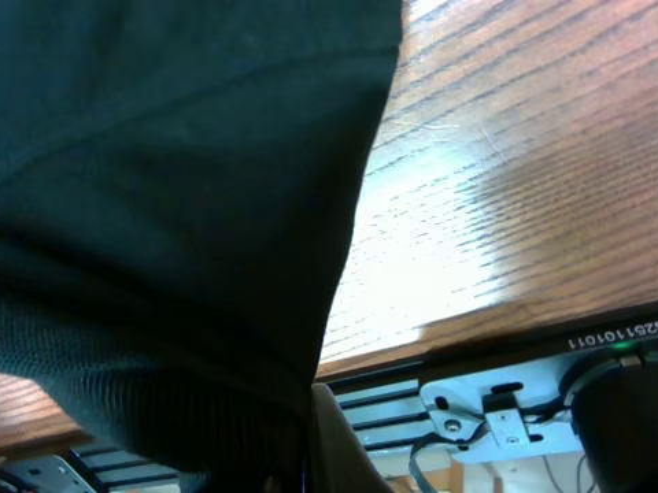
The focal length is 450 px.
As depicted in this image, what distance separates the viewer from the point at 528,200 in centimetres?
21.7

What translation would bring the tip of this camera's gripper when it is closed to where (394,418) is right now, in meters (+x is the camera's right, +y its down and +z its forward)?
(0.047, 0.072, 0.184)

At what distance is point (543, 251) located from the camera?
0.750 feet

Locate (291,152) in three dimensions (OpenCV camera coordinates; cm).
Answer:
(-1.9, -4.5, 21.4)

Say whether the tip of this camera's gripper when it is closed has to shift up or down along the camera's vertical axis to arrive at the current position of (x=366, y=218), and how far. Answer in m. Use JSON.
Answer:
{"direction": "up", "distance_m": 0.049}

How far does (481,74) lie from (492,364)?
14.8 centimetres

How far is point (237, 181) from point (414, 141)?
86mm

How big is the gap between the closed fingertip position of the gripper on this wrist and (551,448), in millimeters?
146

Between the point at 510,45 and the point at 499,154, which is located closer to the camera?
the point at 510,45

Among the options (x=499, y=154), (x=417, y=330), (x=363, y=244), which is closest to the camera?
(x=499, y=154)

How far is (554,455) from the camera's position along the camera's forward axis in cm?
18.9

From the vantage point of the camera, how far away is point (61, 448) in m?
0.36

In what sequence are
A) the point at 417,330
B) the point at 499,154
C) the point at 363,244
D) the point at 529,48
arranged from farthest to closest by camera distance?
the point at 417,330 > the point at 363,244 > the point at 499,154 > the point at 529,48

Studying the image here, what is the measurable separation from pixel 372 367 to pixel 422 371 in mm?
34

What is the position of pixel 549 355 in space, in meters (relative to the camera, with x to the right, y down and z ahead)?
(0.099, 0.050, 0.209)

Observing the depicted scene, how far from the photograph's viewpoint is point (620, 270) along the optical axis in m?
0.23

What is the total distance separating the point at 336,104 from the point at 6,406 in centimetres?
38.9

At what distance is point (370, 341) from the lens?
27.2cm

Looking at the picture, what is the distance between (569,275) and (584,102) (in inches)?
3.39

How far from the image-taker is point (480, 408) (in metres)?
0.26

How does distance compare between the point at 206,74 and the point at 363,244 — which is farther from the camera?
the point at 363,244

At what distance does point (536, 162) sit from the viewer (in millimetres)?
207

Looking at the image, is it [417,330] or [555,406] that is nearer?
[555,406]

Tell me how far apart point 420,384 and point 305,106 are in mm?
166

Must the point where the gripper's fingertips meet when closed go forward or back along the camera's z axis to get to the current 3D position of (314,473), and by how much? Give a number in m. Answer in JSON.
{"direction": "back", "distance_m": 0.035}

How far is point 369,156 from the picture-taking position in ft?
0.71

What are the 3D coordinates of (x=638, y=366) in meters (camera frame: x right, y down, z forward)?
(0.129, 0.050, 0.195)
